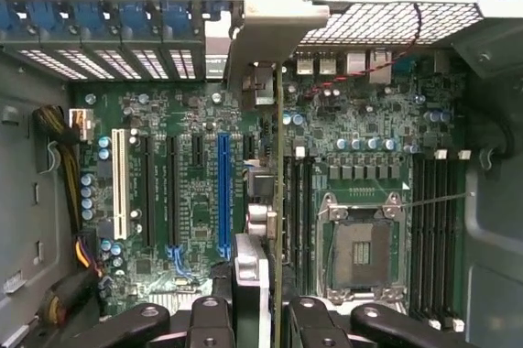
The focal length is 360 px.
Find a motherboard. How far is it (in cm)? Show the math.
Position in the image: (168, 156)
Edges: (81, 187), (459, 184)
Apparent size = sqrt((459 - 81)**2 + (187 - 184)**2) = 378 px
Physical size ~ 31.2 cm
Distance from the camera = focal length * physical size / apparent size = 360 * 31.2 / 378 = 29.7 cm
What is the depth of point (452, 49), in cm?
26.4
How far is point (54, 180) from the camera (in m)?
0.258
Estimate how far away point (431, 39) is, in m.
0.248
